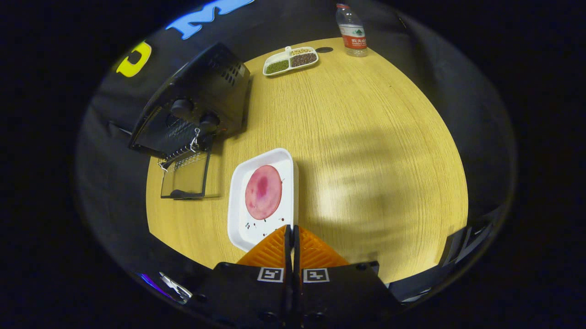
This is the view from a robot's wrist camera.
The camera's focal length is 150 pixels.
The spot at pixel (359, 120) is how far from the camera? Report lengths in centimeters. Approx. 21.1 cm.
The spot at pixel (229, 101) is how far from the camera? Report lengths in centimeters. Approx. 24.4 cm.
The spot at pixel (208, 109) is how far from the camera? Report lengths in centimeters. Approx. 20.9 cm.
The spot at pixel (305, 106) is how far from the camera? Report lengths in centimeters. Approx. 25.8 cm.
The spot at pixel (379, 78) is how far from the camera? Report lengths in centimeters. Approx. 22.1 cm.
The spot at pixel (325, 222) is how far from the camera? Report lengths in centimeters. Approx. 18.1 cm.
